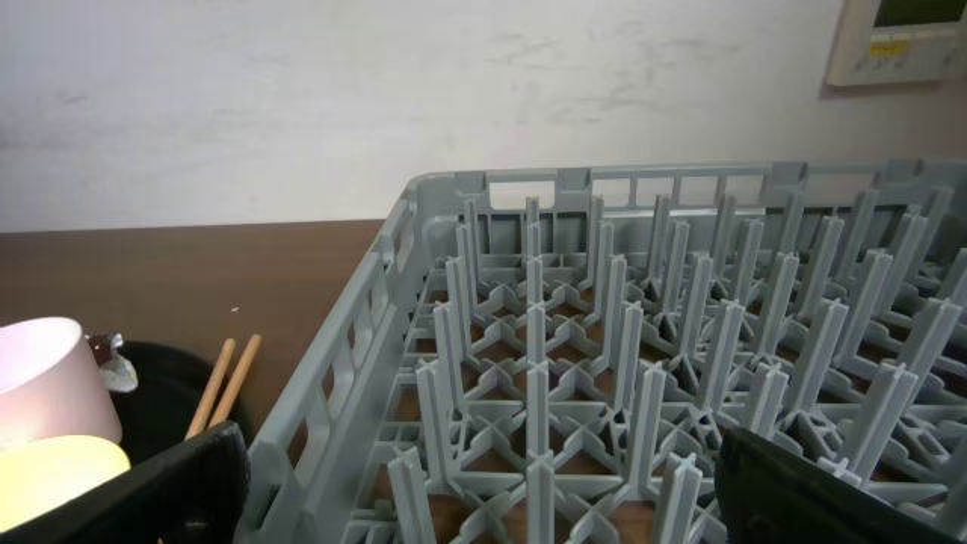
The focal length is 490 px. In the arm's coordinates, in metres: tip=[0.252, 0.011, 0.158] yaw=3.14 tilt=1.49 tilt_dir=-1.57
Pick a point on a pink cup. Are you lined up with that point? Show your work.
Pink cup: pixel (55, 399)
Going straight down, the gripper lands: below the image
Error right in the image ≈ -0.243 m
Error up in the image ≈ 0.133 m
Image right, in the arm's axes = (cos(yaw), sin(yaw)) = (cos(3.14), sin(3.14)) = (-1.000, 0.002)
Image up, in the arm's axes = (-sin(yaw), cos(yaw)) = (-0.002, -1.000)
Move = error right · image right + error up · image up = -0.243 · (-1.000, 0.002) + 0.133 · (-0.002, -1.000) = (0.243, -0.133) m
New position = tip + move = (0.252, 0.011) + (0.243, -0.133) = (0.495, -0.122) m
Distance to move = √(0.243² + (-0.133)²) = 0.277 m
Lined up (within 0.02 m)? 0.277 ≥ 0.02, so no
